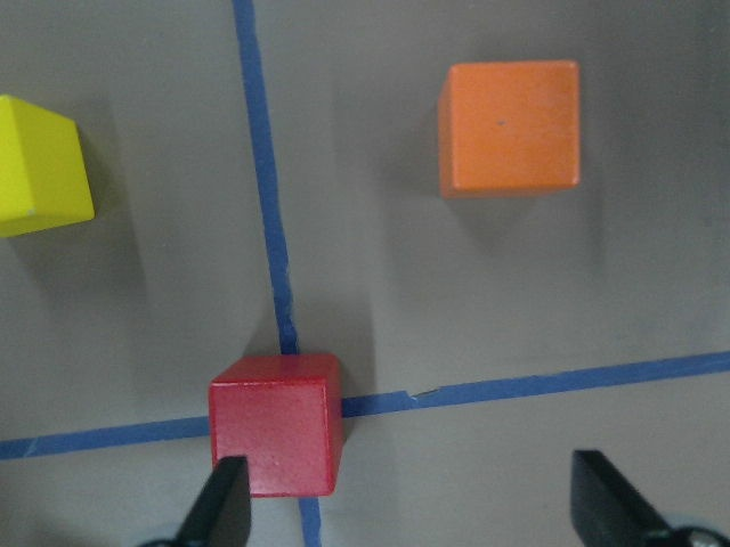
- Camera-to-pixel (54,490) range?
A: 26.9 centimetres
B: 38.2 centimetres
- A
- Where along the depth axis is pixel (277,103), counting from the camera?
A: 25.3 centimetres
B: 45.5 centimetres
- A
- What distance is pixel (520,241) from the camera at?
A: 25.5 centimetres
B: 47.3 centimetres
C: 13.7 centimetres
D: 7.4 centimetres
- A
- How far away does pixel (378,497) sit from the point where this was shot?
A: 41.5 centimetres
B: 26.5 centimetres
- B
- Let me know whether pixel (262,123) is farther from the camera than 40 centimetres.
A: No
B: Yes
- A
